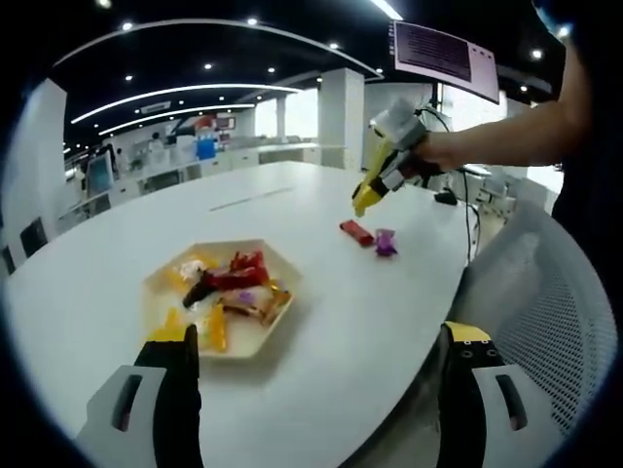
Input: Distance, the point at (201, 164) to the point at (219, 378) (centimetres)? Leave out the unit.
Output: 246.3
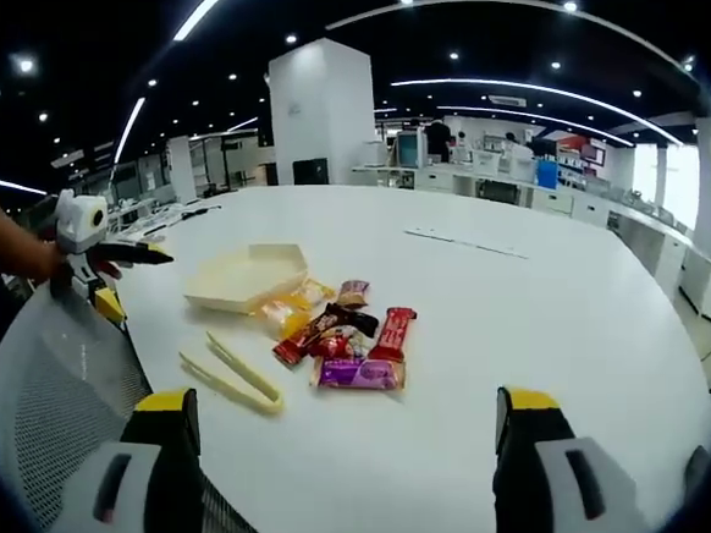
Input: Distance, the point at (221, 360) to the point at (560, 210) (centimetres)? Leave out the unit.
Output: 246.0
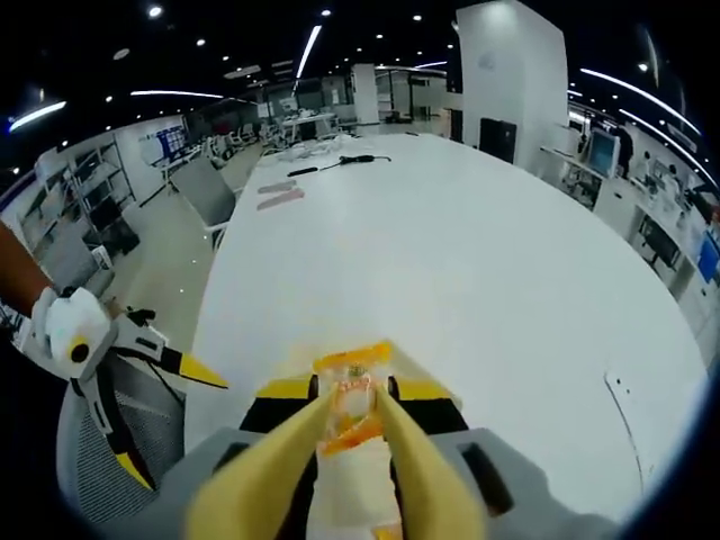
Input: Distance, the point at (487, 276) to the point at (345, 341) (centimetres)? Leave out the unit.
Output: 25.6
